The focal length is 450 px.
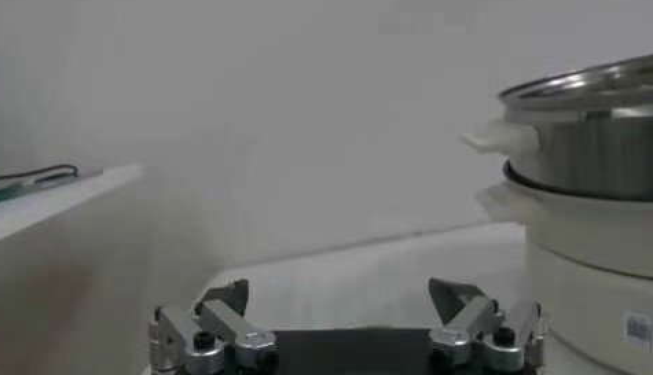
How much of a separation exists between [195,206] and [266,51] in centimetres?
28.0

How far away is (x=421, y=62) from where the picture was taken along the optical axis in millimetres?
678

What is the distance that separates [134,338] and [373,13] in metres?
0.700

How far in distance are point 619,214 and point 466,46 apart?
42.9 centimetres

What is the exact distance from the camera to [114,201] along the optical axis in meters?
0.763

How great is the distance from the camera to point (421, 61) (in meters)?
0.678

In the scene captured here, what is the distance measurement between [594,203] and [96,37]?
71.9cm

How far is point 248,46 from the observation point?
0.690 meters

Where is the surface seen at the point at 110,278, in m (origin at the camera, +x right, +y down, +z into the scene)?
(-0.386, 0.162, 0.797)

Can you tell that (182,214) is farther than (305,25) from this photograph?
Yes

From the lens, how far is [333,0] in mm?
667

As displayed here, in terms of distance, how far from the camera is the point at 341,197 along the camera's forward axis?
0.734 m

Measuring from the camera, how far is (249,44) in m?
0.689

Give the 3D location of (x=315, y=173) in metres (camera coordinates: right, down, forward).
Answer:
(-0.018, -0.022, 0.729)

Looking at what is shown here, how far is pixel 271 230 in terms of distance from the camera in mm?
756

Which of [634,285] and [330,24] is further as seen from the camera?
[330,24]

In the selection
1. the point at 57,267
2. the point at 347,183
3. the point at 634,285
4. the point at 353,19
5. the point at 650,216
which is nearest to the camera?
the point at 650,216

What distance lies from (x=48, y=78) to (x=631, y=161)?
2.619ft

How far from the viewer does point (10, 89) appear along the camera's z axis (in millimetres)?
732

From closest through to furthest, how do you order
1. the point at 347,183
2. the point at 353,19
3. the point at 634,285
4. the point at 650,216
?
the point at 650,216
the point at 634,285
the point at 353,19
the point at 347,183

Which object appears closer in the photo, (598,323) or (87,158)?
(598,323)

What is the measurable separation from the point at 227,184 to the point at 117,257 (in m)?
0.246

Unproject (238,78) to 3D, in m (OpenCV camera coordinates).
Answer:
(-0.138, -0.170, 0.702)
